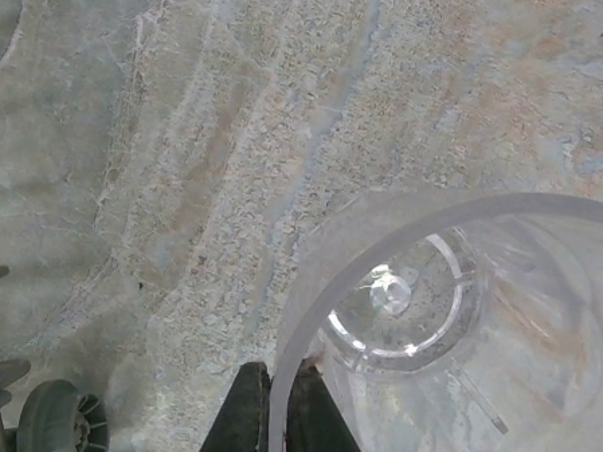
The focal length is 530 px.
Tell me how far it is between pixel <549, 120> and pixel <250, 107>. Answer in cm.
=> The distance is about 10.0 cm.
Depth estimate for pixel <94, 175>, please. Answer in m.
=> I'd estimate 0.185 m.
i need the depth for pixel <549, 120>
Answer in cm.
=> Approximately 17.7 cm.
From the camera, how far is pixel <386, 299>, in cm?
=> That's 18.1 cm.
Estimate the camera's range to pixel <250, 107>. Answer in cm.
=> Maybe 18.1 cm.
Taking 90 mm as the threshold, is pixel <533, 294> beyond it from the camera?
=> yes
